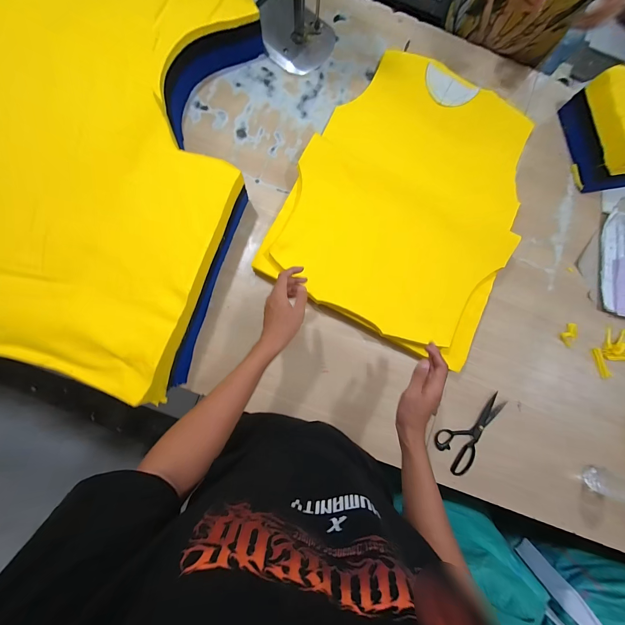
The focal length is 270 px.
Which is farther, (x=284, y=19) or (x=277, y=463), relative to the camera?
(x=284, y=19)

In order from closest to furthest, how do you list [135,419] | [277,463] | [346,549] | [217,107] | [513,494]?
[346,549], [277,463], [513,494], [217,107], [135,419]

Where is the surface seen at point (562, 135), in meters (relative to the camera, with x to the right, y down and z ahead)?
(0.716, -0.506, 0.776)

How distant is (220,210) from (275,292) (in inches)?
8.78

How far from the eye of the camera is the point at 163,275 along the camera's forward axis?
0.531 metres

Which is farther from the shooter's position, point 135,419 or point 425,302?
point 135,419

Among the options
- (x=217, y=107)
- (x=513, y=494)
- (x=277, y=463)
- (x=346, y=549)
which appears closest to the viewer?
(x=346, y=549)

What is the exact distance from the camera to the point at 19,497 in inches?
31.70

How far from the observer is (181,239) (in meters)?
0.550

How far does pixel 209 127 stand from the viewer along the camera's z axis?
70.1 centimetres

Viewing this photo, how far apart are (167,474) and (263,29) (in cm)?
105.0

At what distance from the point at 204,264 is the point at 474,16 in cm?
100.5

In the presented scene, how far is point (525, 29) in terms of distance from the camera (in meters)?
0.708

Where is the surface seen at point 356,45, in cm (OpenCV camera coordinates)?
(12.2, -74.1, 75.3)

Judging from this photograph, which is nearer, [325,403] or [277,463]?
[277,463]

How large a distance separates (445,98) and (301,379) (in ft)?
2.786

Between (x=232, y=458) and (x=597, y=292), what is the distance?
3.261 feet

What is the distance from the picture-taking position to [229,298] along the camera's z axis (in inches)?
25.95

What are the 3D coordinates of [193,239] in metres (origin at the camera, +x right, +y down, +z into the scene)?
(-0.243, -0.148, 0.552)

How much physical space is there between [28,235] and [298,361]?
56.3 cm

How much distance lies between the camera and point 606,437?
0.660 metres

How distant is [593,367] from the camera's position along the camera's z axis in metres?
0.693

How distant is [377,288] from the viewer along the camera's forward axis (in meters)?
0.667
